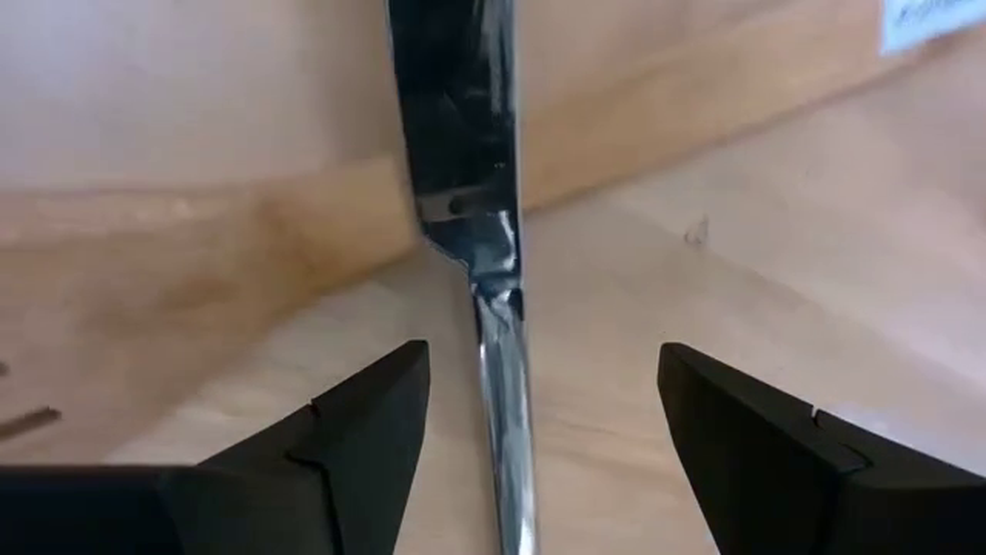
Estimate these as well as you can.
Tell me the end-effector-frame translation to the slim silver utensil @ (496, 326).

left by 10 millimeters, up by 4 millimeters and forward by 13 millimeters

